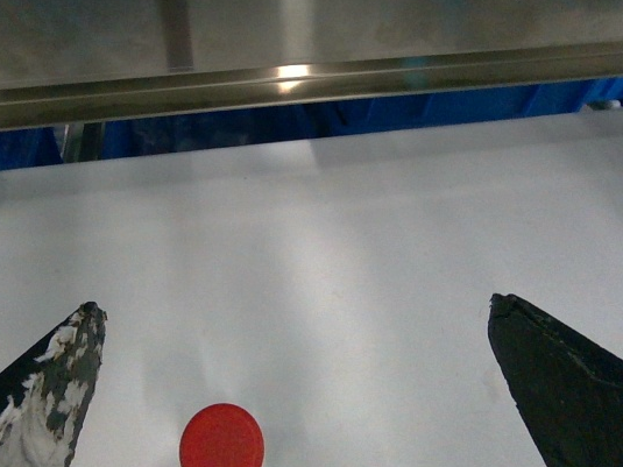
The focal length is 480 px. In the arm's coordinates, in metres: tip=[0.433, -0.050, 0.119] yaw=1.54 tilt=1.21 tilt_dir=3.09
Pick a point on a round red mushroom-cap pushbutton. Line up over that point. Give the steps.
Round red mushroom-cap pushbutton: pixel (222, 438)
Going straight down, the gripper lands at: (270, 454)
Offset right in the image ~ -0.021 m
Offset up in the image ~ 0.006 m
Image right, in the arm's axes = (cos(yaw), sin(yaw)) = (cos(1.54), sin(1.54)) = (0.031, 1.000)
Image up, in the arm's axes = (-sin(yaw), cos(yaw)) = (-1.000, 0.031)
Move = offset right * image right + offset up * image up = -0.021 * (0.031, 1.000) + 0.006 * (-1.000, 0.031) = (-0.007, -0.021) m
Target = tip + move = (0.433, -0.050) + (-0.007, -0.021) = (0.426, -0.071) m
Length of the move = sqrt((-0.007)**2 + (-0.021)**2) = 0.022 m
Already lined up (within 0.02 m)? 0.022 >= 0.02, so no
